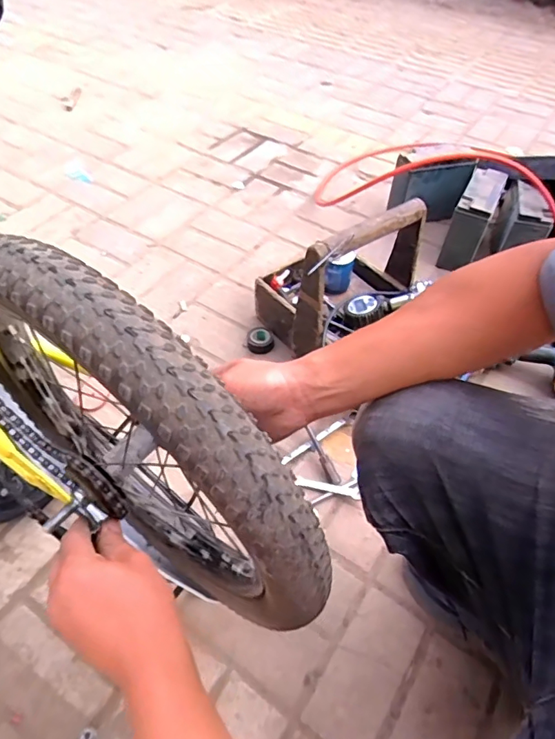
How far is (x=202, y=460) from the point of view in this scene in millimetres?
254

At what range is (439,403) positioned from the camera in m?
0.41

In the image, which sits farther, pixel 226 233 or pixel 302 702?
pixel 226 233

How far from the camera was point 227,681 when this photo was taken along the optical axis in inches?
24.90

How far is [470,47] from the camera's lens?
1.84 m

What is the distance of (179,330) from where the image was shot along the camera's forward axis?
1.01m

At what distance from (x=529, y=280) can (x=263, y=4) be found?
2.34 metres

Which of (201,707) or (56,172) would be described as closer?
(201,707)

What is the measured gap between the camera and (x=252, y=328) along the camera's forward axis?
1.02 m

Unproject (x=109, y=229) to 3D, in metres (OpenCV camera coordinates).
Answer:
(-0.407, -0.338, 1.187)

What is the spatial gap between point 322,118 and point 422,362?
4.488ft

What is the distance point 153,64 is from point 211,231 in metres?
0.98

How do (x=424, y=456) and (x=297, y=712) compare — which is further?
(x=297, y=712)

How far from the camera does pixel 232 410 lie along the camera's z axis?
0.26m

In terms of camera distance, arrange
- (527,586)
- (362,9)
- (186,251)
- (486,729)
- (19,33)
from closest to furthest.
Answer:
(527,586) → (486,729) → (186,251) → (19,33) → (362,9)

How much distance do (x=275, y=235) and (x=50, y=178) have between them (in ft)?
2.18

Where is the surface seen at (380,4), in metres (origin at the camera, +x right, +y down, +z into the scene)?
(0.449, -1.591, 2.138)

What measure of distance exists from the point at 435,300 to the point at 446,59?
6.019ft

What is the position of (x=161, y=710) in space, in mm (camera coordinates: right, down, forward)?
(-65, 191, 274)

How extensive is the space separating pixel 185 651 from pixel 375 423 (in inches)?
8.85

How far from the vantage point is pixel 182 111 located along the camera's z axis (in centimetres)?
156.7

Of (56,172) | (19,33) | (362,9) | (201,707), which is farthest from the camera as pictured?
(362,9)

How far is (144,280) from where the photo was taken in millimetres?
1090
